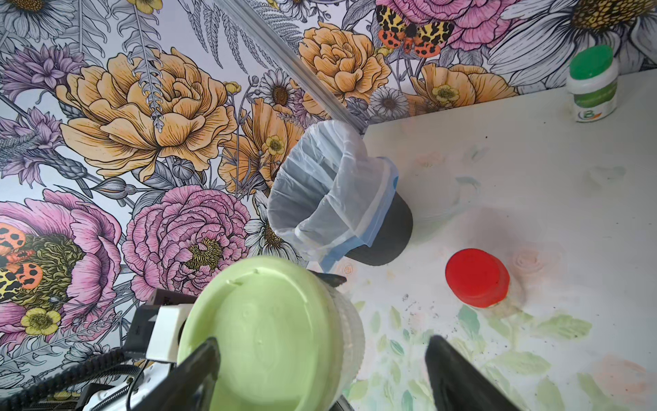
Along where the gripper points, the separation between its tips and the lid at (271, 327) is 14 millimetres.
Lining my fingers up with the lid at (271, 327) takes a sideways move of 26 millimetres to the left.
